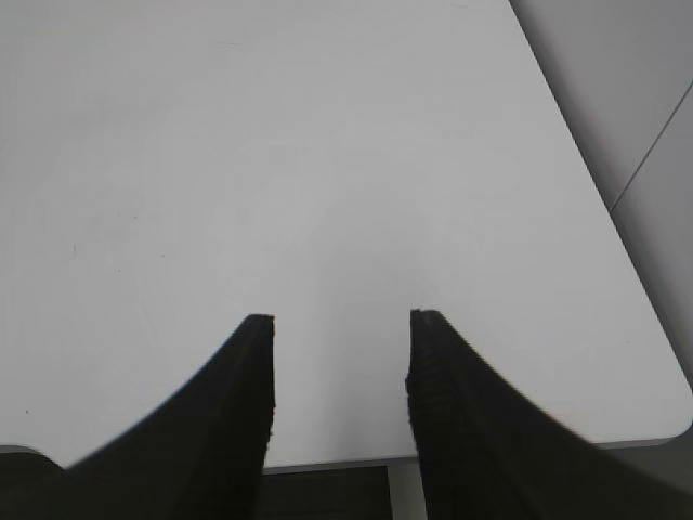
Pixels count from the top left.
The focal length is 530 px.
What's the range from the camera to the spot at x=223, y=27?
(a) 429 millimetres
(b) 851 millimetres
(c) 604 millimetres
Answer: (c)
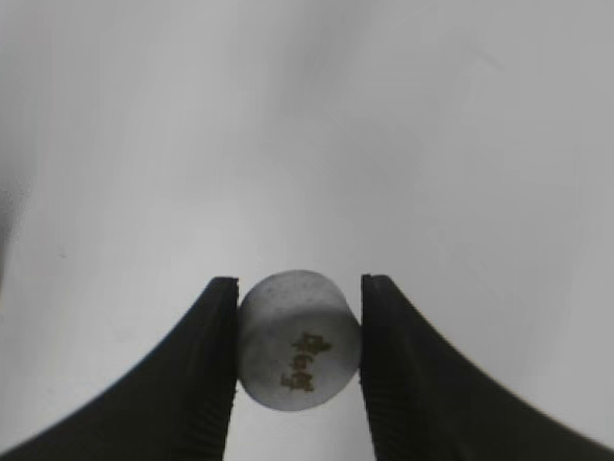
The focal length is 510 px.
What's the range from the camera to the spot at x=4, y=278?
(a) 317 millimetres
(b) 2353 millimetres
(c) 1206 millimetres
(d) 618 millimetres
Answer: (a)
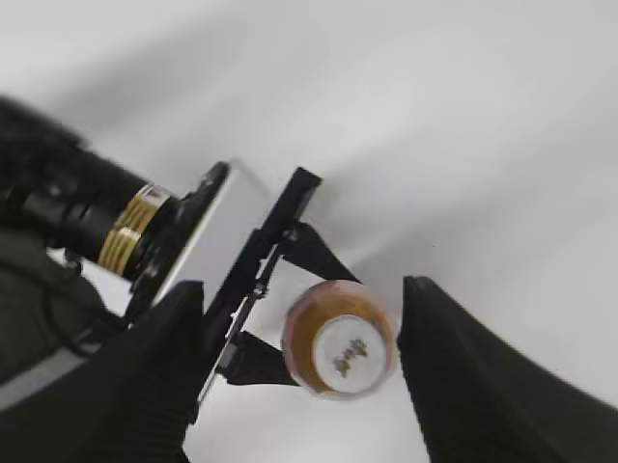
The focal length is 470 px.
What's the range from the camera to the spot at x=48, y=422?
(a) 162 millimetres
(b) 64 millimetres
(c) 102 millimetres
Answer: (b)
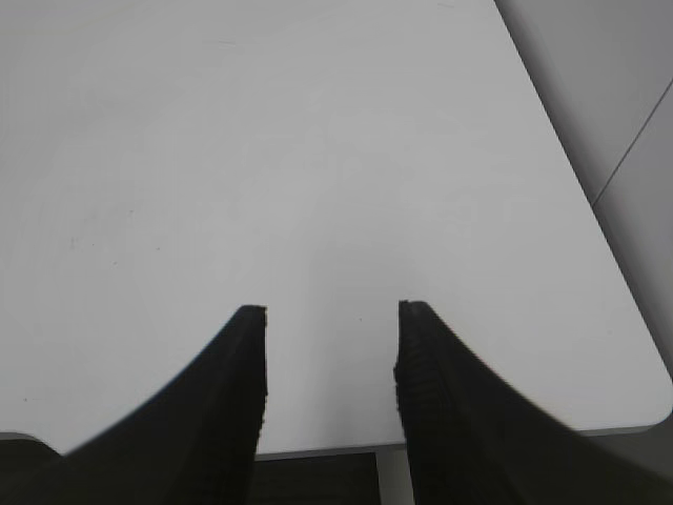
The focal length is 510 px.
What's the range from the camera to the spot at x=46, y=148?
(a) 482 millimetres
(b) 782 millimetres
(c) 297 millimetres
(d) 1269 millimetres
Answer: (a)
